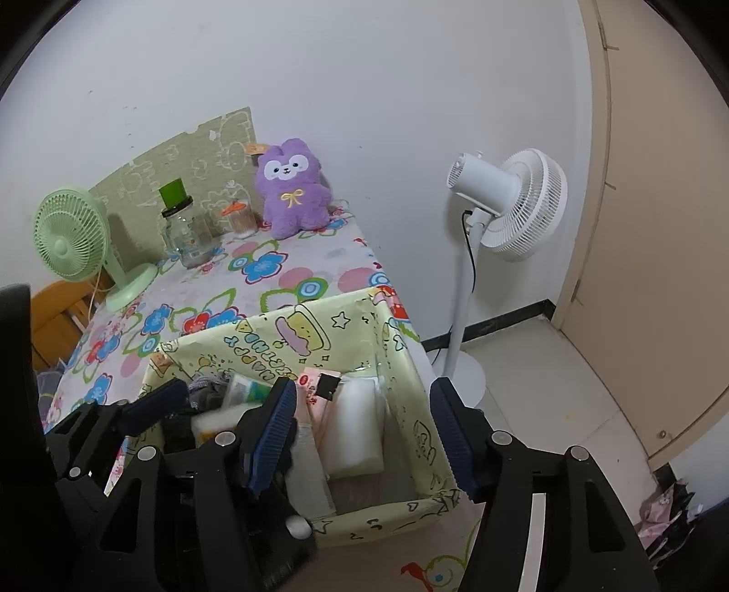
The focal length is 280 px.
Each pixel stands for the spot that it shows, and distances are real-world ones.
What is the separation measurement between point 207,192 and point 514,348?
4.047 feet

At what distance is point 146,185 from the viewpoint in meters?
0.469

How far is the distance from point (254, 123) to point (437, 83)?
1.420 ft

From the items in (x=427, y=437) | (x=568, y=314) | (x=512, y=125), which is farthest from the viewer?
(x=568, y=314)

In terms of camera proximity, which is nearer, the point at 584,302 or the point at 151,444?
the point at 151,444

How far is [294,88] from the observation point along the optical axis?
44.2 centimetres

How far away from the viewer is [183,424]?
0.161 m

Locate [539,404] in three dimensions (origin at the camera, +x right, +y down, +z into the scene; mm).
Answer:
(673, 352, 875)

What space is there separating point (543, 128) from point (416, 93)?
0.432 metres

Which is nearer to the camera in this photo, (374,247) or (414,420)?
(414,420)

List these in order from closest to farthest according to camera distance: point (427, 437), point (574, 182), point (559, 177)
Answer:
point (427, 437), point (559, 177), point (574, 182)

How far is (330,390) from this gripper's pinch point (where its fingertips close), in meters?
0.058

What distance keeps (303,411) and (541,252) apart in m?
1.066

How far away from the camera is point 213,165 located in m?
0.503

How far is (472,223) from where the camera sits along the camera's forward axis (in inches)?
22.90

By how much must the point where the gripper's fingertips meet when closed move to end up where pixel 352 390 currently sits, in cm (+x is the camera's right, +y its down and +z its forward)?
(-0.8, 1.6, 5.4)

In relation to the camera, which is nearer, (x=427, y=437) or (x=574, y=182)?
(x=427, y=437)

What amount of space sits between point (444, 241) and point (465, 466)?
78.3 centimetres

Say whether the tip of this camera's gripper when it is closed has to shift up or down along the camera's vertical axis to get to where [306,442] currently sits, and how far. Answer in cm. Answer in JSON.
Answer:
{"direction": "down", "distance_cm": 4.4}

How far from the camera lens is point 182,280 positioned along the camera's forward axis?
1.555 feet

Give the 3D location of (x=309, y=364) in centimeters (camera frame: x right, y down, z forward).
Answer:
(-4.3, 4.2, 22.1)

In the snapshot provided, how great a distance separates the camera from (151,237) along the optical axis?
55.3 cm

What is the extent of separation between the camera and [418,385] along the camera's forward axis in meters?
0.137

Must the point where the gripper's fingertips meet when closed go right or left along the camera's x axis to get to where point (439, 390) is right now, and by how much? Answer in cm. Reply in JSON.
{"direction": "right", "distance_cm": 2.8}

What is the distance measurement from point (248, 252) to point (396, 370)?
0.440m

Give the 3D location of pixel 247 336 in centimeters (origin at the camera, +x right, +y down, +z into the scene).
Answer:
(-8.5, 1.8, 19.5)

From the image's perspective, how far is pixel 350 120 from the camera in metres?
0.519
